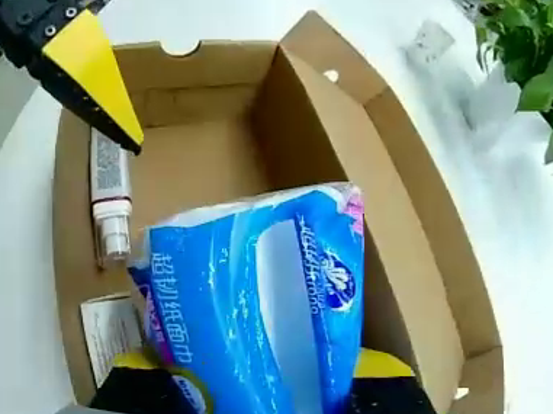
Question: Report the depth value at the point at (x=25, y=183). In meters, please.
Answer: About 0.189 m

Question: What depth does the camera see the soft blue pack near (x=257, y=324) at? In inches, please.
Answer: About 2.9 in

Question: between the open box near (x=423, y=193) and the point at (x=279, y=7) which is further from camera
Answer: The point at (x=279, y=7)

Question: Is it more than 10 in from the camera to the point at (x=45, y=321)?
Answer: Nope

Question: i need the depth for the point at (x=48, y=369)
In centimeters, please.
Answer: About 14.1 cm

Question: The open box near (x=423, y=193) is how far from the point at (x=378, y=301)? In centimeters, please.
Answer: About 16.8 cm

